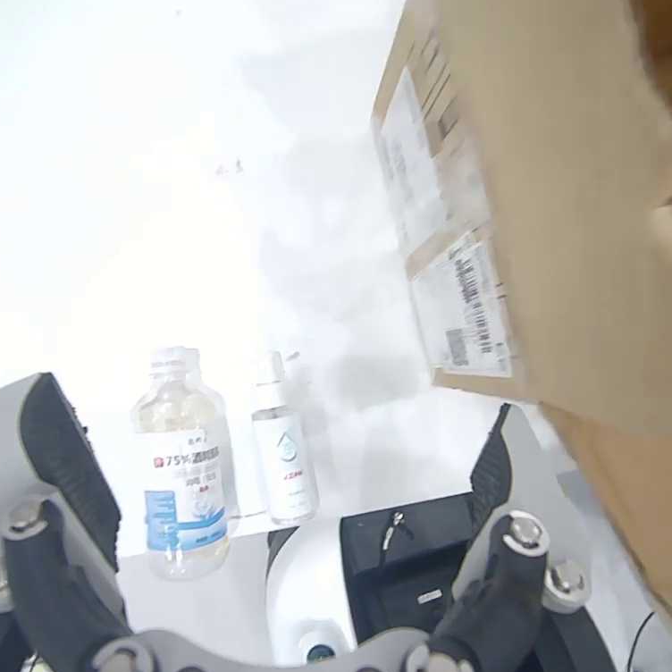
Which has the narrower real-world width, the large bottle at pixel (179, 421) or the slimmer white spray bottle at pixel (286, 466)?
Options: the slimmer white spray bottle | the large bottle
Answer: the slimmer white spray bottle
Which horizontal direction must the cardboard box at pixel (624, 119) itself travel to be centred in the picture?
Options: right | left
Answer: left
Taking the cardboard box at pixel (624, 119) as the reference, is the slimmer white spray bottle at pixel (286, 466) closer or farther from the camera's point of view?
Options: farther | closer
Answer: farther
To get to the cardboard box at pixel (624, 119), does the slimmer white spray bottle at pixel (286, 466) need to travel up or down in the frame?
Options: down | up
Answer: up
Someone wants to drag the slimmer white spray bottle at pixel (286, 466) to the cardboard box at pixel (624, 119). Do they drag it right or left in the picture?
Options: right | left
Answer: right
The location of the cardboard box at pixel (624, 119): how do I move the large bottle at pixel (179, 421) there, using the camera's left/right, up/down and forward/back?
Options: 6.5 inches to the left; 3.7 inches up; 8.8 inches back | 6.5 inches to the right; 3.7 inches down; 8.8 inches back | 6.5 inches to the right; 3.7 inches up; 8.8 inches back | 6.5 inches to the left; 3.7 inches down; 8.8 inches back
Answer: 6.5 inches to the right; 3.7 inches up; 8.8 inches back
